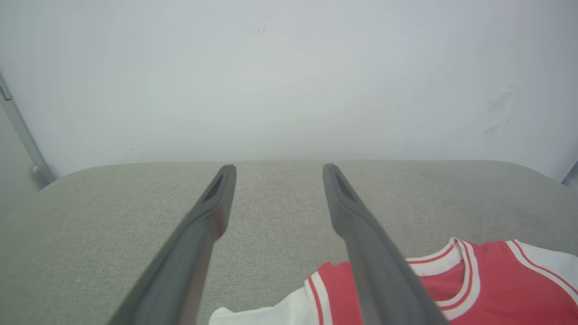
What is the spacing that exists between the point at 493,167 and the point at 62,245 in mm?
812

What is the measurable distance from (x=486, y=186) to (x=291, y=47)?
1.699 feet

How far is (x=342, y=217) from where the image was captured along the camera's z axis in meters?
0.081

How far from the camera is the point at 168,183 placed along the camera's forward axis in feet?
1.257

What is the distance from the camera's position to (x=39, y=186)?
2.028ft

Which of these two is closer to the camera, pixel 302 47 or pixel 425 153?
pixel 302 47

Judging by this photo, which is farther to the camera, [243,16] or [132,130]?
[132,130]

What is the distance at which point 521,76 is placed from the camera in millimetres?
617

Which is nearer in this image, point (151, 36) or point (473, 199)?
point (473, 199)

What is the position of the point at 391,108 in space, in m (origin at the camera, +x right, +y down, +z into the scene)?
(0.304, -0.136, 0.632)

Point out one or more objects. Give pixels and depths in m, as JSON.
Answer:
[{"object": "garment", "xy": [496, 289], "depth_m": 0.223}]

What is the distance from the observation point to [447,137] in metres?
0.694

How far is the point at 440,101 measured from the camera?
63.4 cm

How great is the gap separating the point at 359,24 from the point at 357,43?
0.141 feet

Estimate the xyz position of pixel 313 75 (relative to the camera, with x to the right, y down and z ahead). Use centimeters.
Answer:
(7.0, -20.8, 57.1)

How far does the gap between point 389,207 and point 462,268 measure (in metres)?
0.117

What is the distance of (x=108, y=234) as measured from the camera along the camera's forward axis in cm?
27.9

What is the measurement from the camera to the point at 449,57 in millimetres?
577
